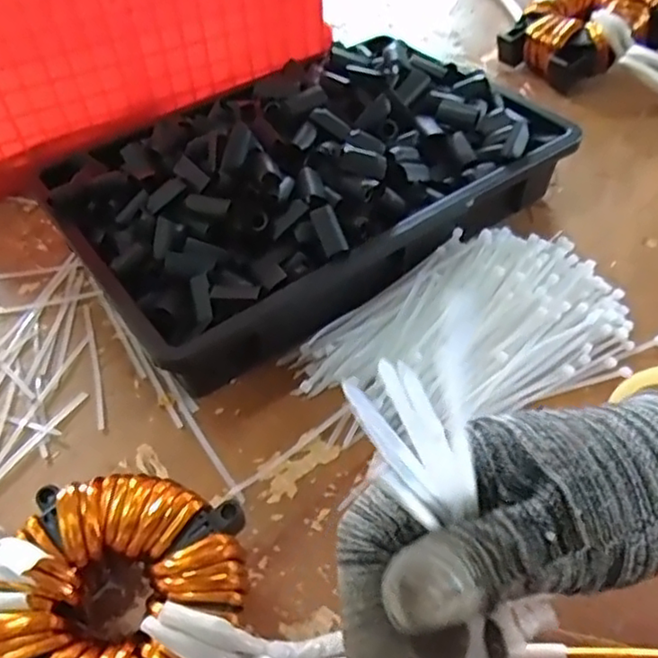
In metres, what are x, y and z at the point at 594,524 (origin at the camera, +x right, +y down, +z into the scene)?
(0.073, 0.054, 0.176)

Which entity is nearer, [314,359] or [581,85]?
[314,359]

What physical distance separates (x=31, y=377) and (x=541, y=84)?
0.548 metres

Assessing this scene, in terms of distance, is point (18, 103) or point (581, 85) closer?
point (18, 103)

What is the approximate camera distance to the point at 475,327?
1.397 feet

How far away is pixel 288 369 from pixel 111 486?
151mm

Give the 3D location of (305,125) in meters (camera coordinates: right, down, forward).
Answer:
(-0.017, -0.149, 0.470)

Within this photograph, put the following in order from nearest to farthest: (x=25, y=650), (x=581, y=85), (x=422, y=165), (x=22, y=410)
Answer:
(x=25, y=650) < (x=22, y=410) < (x=422, y=165) < (x=581, y=85)

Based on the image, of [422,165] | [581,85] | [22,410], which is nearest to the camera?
[22,410]

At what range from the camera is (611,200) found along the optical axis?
21.45 inches

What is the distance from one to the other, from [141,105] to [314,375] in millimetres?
312

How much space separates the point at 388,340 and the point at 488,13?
1.751ft

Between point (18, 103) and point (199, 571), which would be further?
point (18, 103)

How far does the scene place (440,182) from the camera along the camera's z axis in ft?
1.543

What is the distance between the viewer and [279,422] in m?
0.410

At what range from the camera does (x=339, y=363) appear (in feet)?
1.394

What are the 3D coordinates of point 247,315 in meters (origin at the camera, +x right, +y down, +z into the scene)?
(-0.050, -0.008, 0.392)

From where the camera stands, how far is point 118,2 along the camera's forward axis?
1.640 ft

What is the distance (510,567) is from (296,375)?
0.894ft

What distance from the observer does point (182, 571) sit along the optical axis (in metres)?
0.292

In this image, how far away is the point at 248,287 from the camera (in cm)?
40.0

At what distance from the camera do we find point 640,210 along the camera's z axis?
0.533 m

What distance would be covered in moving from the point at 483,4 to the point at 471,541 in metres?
0.767
